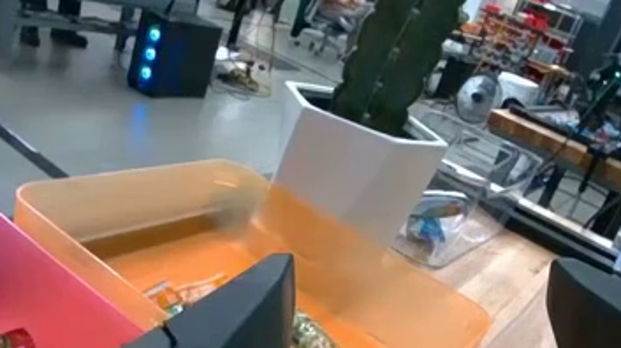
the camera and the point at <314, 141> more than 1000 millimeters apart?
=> No.
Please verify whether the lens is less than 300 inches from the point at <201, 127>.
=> Yes.
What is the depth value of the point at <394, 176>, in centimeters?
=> 44.0 centimeters.
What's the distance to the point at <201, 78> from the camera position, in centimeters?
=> 369.1 centimeters.
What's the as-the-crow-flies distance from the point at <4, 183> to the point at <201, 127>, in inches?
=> 47.6 inches.
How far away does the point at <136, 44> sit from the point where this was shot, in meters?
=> 3.539 meters.
